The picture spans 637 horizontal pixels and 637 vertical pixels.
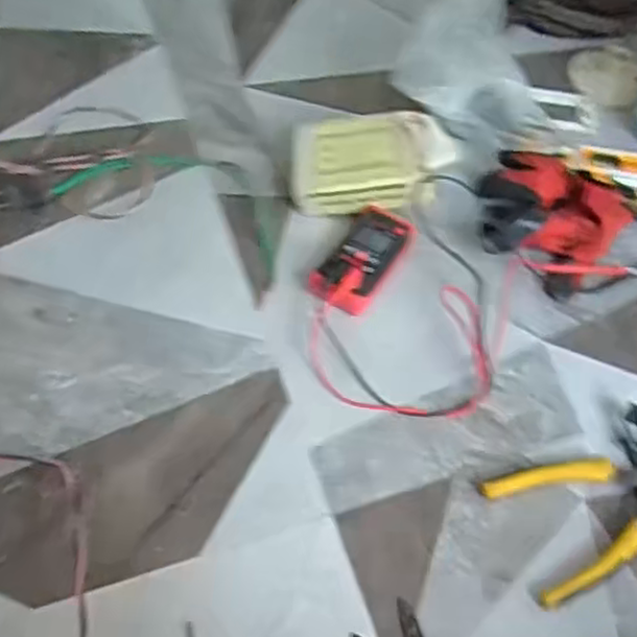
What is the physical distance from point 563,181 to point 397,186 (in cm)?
17.8

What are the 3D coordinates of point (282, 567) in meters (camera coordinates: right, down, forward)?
(-0.028, 0.196, 0.588)

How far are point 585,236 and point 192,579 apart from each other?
497 mm

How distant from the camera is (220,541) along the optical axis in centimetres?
59.7

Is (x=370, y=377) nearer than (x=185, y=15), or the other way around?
(x=370, y=377)

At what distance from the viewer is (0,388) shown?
25.83 inches

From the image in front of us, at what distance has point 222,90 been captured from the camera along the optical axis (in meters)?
0.91

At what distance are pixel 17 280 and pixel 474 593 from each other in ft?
1.65

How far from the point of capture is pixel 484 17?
0.78 metres

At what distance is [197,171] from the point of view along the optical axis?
80.4 cm

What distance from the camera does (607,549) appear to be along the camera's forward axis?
0.60 meters

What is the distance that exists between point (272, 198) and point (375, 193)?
0.11 meters

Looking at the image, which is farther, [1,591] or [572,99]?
[572,99]

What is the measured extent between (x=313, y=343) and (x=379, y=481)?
14.3 cm

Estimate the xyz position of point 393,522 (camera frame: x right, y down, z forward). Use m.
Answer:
(0.061, 0.167, 0.609)

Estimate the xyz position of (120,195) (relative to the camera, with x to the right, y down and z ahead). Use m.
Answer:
(-0.206, -0.128, 0.786)

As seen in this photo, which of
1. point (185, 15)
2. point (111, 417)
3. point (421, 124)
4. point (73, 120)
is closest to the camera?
point (111, 417)

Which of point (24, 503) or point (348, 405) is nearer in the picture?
point (24, 503)

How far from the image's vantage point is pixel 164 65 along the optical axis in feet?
3.00

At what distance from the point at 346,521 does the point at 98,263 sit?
35.1 cm

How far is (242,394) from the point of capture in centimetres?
66.8

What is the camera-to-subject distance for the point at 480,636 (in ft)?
1.84

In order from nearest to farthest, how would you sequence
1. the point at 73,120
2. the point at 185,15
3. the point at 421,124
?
1. the point at 421,124
2. the point at 73,120
3. the point at 185,15
